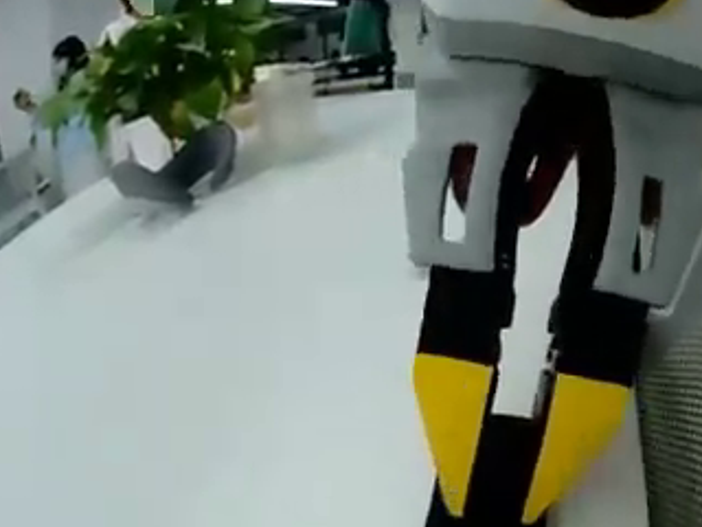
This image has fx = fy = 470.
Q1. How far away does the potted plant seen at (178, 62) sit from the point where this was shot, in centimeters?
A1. 54.6

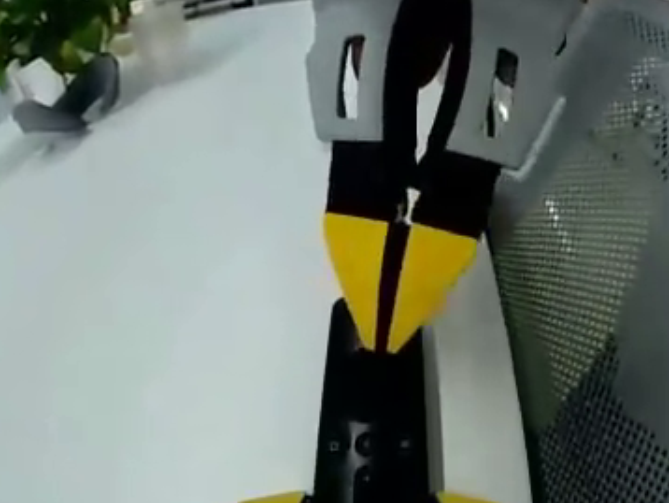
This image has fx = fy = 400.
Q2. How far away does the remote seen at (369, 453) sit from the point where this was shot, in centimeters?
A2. 10.6

